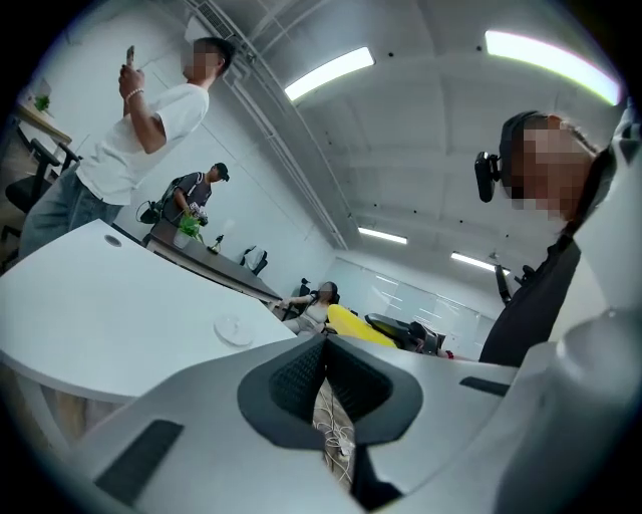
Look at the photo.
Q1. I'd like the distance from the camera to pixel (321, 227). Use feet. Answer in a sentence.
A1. Pixel (321, 227) sits about 15.6 feet away.

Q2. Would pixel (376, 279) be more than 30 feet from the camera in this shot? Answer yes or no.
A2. No.

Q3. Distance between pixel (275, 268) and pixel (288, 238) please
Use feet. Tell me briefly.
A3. Just about 2.8 feet.

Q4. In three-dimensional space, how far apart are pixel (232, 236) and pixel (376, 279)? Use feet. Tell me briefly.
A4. About 12.5 feet apart.

